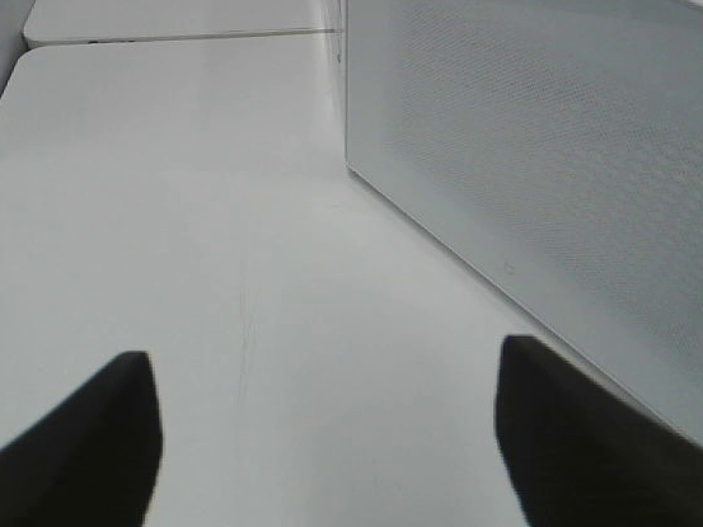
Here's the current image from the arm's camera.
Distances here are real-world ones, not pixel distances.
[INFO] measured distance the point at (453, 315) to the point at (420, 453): 107 mm
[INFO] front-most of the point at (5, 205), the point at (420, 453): the point at (420, 453)
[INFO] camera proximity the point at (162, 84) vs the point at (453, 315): the point at (453, 315)
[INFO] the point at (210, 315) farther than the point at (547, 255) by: 61 mm
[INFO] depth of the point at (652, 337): 369 mm
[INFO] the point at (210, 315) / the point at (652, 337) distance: 293 mm
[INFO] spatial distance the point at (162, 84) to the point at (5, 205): 200 mm
